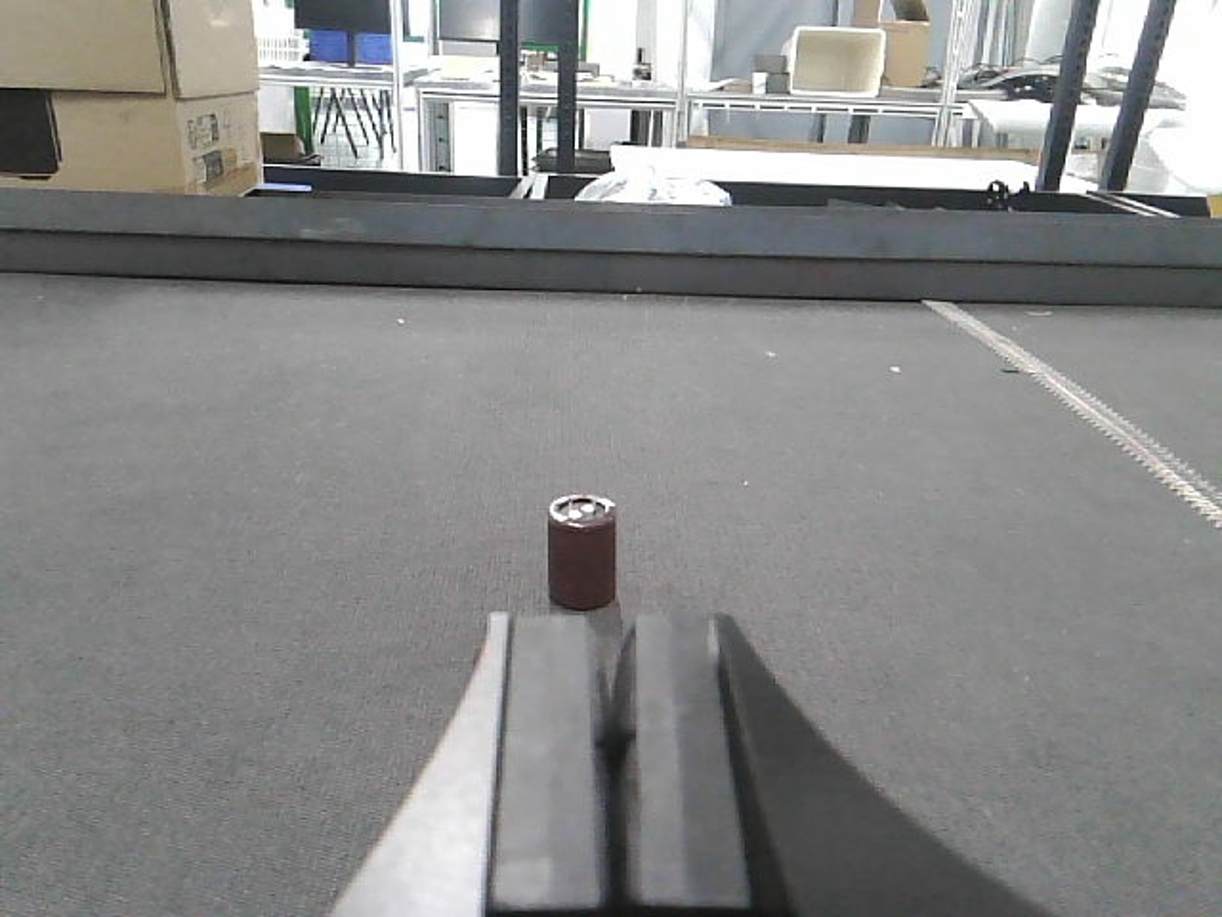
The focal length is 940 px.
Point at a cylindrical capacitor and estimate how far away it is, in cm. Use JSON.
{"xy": [583, 549], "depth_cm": 40.3}
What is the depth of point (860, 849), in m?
0.074
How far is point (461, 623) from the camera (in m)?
0.401
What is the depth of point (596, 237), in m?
0.885
